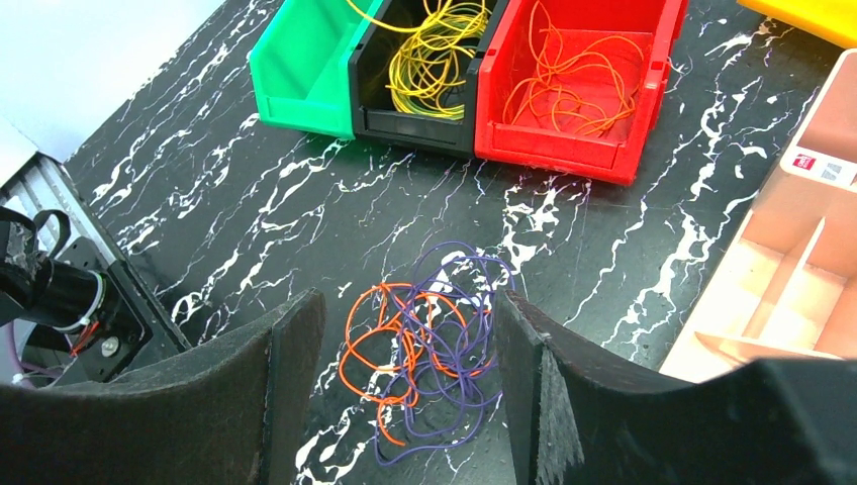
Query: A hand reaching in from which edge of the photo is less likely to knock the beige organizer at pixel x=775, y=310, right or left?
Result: left
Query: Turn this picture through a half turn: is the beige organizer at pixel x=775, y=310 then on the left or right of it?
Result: left
